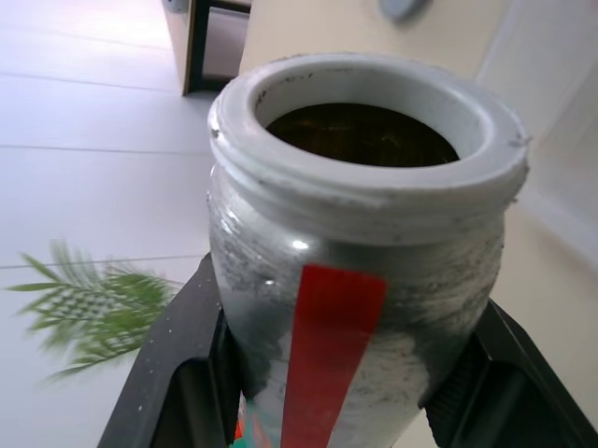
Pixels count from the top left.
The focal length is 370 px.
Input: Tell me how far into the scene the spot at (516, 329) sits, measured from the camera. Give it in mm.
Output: 67 millimetres
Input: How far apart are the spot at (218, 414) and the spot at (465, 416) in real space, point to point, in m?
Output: 0.044 metres
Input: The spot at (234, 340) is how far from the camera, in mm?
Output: 65 millimetres
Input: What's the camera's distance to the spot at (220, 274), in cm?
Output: 6.0 centimetres
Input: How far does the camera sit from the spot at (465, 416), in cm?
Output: 6.5 centimetres
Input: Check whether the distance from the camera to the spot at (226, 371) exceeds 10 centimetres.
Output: Nope
